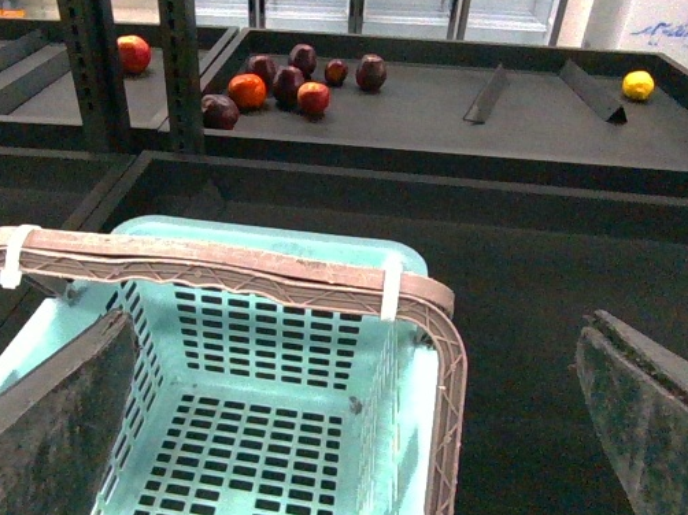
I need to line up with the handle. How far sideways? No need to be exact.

12 cm left.

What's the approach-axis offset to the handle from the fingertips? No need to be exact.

16 cm.

